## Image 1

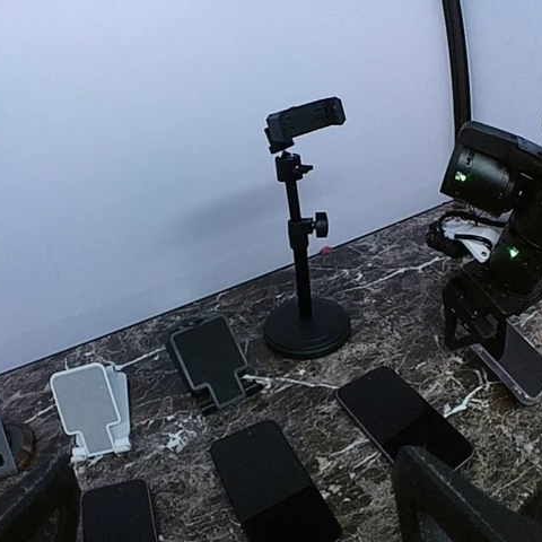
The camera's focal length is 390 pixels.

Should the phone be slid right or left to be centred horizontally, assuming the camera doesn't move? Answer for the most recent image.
Left
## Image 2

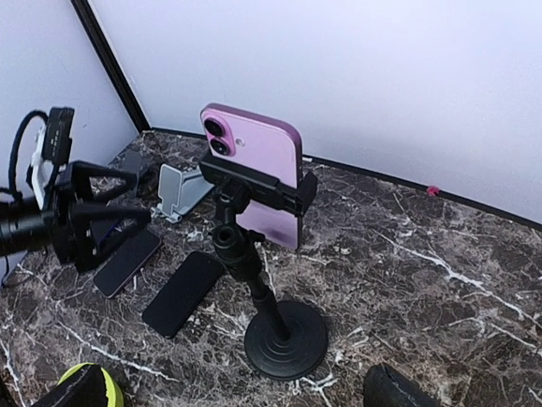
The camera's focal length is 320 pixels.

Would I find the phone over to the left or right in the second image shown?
Left
